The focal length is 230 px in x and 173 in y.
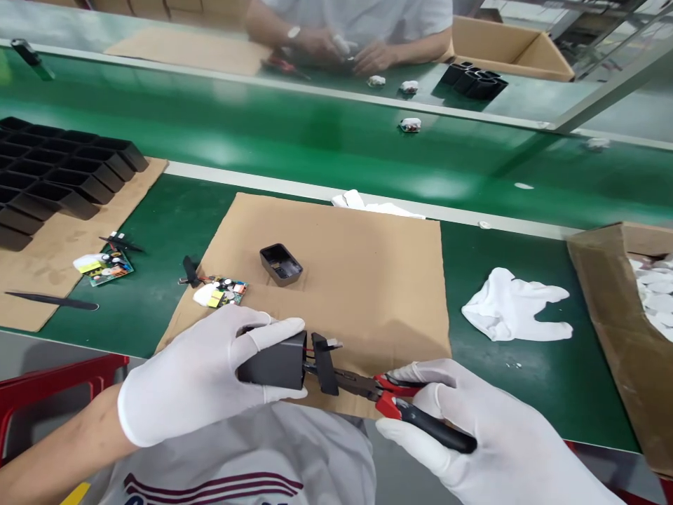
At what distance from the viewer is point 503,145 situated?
659 millimetres

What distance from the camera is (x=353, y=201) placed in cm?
40.5

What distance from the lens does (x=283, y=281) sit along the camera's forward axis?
29.9 cm

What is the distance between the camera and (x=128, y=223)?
0.947ft

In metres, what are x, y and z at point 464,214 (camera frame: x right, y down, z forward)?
(0.211, -0.088, 0.459)

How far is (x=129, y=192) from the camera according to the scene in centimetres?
30.9

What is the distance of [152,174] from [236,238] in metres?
0.222

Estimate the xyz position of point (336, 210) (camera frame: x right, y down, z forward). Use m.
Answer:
(-0.003, -0.092, 0.390)

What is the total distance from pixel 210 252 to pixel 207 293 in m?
0.084

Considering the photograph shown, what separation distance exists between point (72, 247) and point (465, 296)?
0.555 m

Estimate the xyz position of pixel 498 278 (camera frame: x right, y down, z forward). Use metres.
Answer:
(0.226, 0.049, 0.399)

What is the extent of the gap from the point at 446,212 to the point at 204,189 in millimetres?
417

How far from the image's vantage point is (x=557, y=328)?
1.235 feet

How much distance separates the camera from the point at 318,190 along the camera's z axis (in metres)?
0.399

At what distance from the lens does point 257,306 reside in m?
0.281

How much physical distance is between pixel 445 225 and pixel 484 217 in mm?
90

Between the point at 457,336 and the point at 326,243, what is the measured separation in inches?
9.07

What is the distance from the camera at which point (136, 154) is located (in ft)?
1.021
